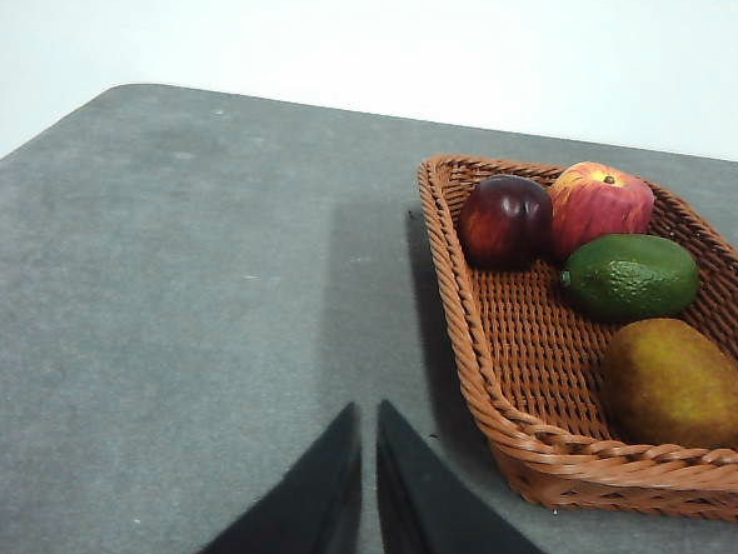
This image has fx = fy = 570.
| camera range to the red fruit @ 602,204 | 14.6in |
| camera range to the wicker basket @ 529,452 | 7.9in |
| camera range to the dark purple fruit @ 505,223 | 14.4in |
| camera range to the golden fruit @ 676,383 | 9.9in |
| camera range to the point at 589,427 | 11.1in |
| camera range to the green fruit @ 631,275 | 13.1in |
